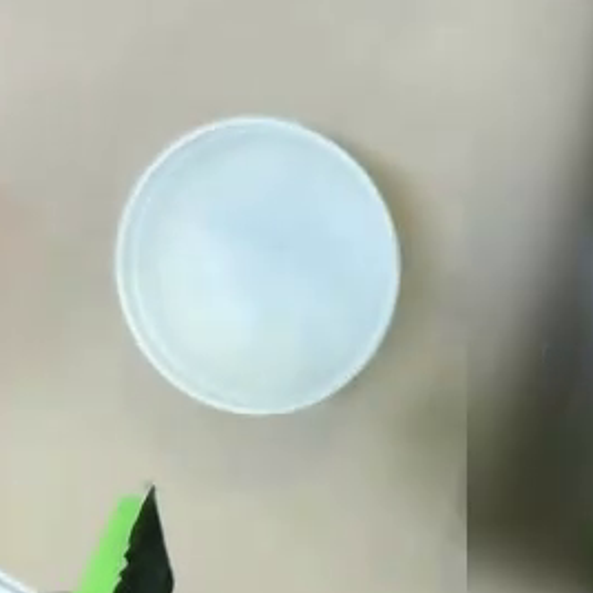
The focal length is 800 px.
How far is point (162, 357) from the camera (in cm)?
31.9
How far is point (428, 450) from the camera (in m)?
0.340
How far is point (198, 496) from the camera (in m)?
0.364
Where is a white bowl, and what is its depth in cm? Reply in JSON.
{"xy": [259, 244], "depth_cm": 34.5}
